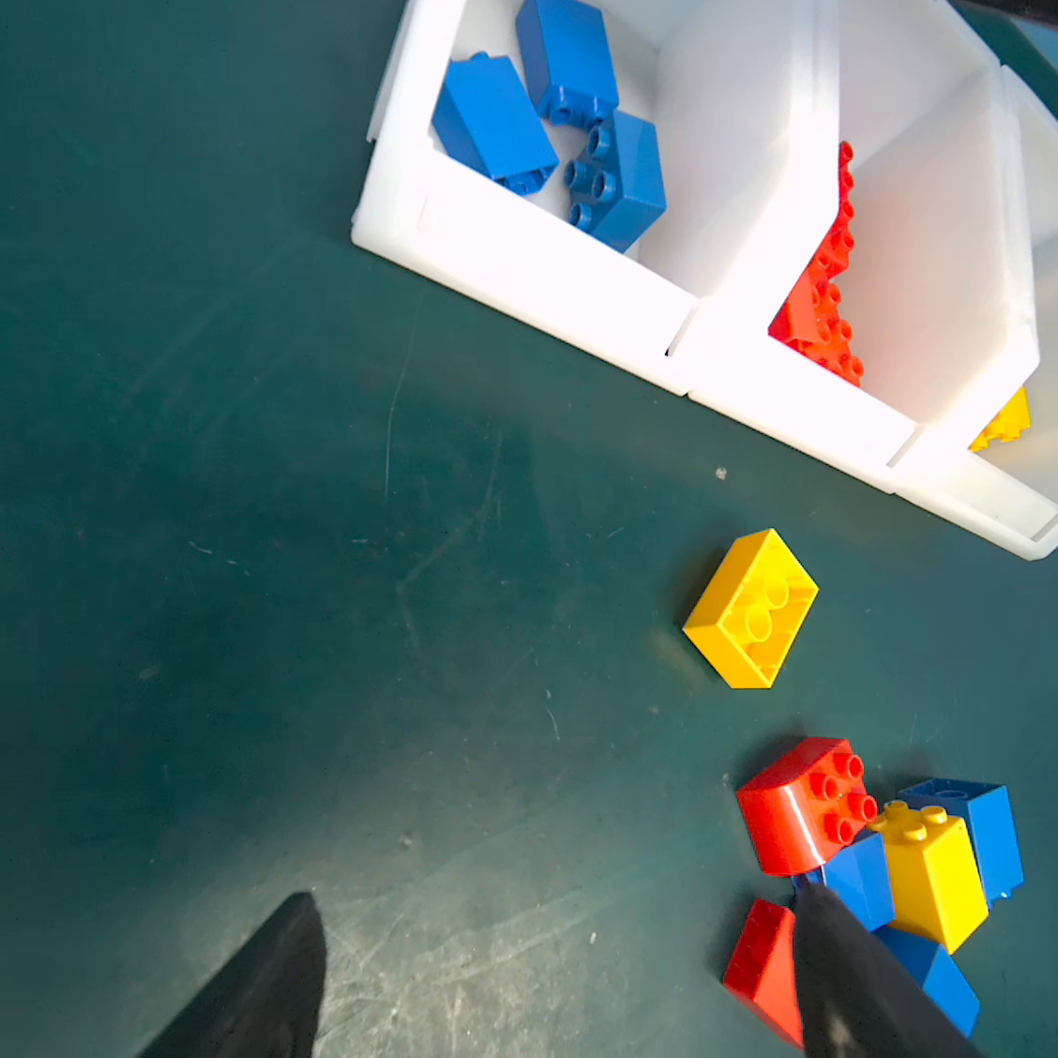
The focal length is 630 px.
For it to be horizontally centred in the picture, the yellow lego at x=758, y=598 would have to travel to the left.
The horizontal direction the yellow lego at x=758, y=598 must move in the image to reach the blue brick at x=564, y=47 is left.
